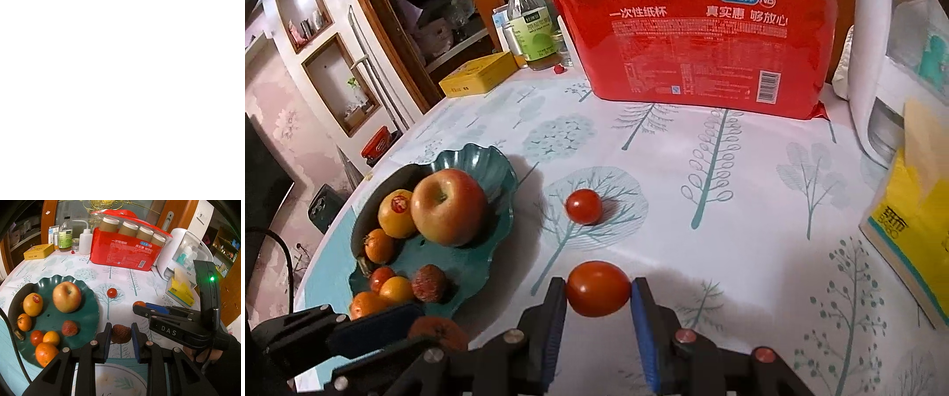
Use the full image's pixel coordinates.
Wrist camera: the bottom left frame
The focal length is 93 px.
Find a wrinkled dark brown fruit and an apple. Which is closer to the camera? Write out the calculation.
Wrinkled dark brown fruit: at (121, 334), depth ≈ 11.1 cm
Apple: at (66, 297), depth ≈ 15.5 cm
Compare the depths: 11.1 < 15.5
Closer to the camera: wrinkled dark brown fruit
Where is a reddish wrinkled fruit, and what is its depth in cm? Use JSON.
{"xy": [69, 328], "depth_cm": 14.5}
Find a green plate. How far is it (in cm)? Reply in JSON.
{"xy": [86, 318], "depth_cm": 18.6}
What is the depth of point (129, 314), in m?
0.24
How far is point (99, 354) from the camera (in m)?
0.07
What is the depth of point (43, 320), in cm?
15.4
